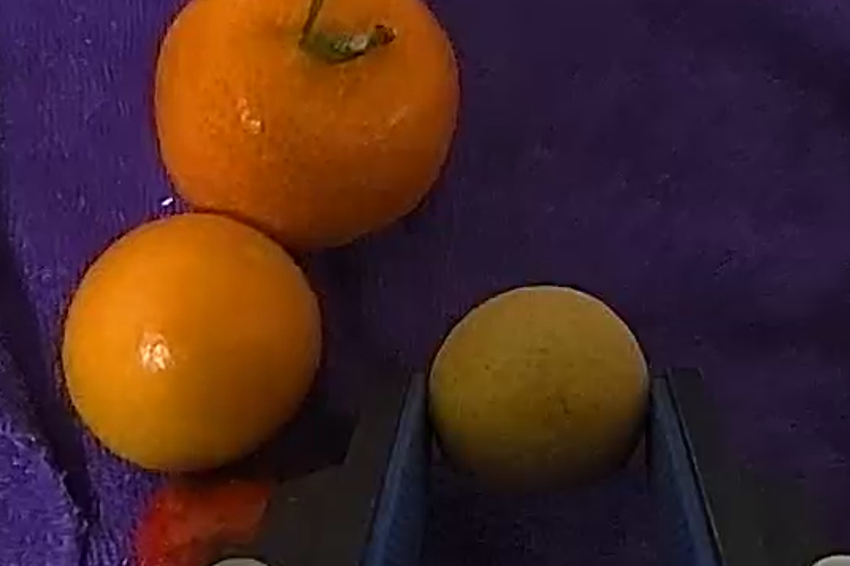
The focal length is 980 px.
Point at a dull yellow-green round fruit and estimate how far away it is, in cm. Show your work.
Position in the image: (538, 387)
Edge pixels: (429, 395), (650, 376)
Size in pixels = √((650 − 429)² + (395 − 376)²) = 222 px
Real size ≈ 2.7 cm
Depth = focal length × real size / size in pixels = 980 × 2.7 / 222 = 11.9 cm
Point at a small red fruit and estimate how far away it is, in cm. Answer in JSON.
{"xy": [197, 525], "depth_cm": 10.8}
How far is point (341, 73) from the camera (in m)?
0.120
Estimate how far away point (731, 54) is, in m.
0.184
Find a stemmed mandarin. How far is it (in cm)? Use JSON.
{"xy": [308, 94], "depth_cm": 11.8}
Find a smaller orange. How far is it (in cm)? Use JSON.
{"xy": [192, 343], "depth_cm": 10.7}
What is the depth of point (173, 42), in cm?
12.2
